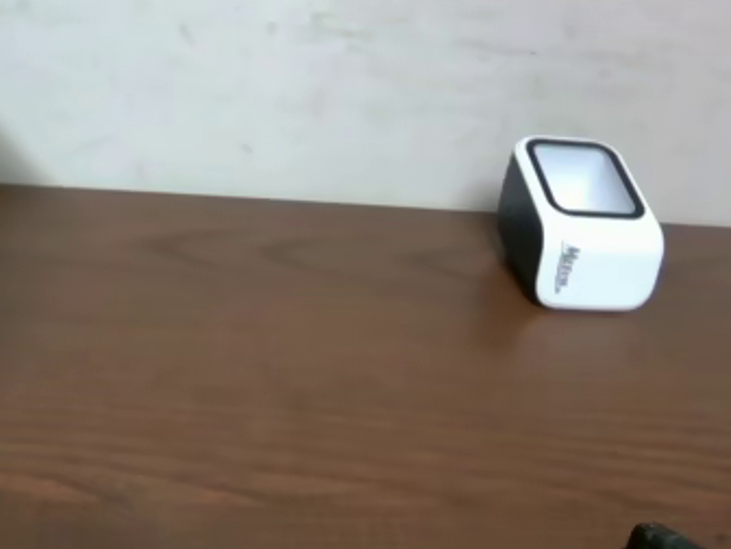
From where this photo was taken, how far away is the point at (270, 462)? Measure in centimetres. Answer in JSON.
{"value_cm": 33.7}
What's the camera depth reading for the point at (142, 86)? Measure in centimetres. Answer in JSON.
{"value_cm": 55.1}
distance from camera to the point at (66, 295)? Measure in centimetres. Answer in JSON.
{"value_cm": 43.5}
